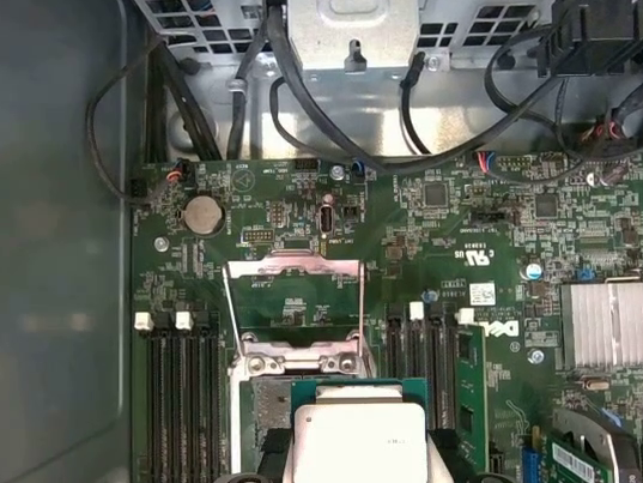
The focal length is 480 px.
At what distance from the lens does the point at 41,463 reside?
17.6 centimetres

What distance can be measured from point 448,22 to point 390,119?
0.056 meters

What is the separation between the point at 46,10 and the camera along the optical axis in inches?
7.57

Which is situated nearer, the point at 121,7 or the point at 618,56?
the point at 618,56

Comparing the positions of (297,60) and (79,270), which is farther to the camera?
(79,270)

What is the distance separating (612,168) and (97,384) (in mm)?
281

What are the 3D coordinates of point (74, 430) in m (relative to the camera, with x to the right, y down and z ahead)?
(-0.105, 0.080, 0.199)

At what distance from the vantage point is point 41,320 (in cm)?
18.1

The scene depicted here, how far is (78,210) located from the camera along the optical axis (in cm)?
21.1

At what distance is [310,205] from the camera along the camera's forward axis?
0.834 feet

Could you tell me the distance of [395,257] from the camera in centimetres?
24.8

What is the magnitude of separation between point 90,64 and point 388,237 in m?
0.166

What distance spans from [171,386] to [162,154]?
12.9cm

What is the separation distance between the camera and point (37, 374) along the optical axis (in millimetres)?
177

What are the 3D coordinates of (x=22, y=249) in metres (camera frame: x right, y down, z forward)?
(-0.107, 0.003, 0.172)

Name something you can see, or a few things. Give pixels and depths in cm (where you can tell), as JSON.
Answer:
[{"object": "cpu cover", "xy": [292, 266]}, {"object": "grey case wall", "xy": [35, 269], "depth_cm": 17.8}, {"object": "ribbed silver heatsink", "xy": [610, 321], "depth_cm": 23.0}]

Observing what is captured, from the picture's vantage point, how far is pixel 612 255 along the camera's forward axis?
244 millimetres

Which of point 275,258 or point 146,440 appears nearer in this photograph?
point 275,258
